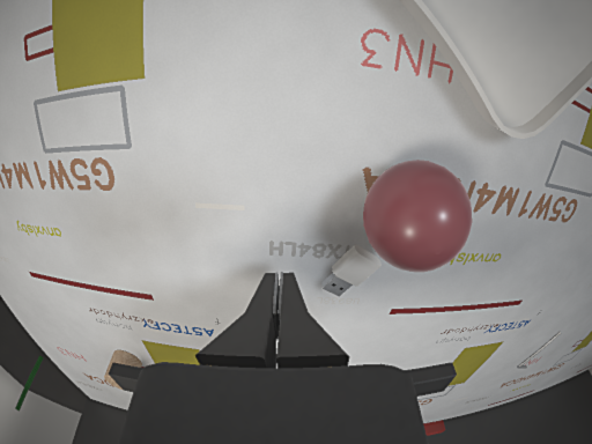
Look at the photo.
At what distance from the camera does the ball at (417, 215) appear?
~0.087 meters

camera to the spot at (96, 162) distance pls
~0.114 meters

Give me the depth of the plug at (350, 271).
~0.141 meters

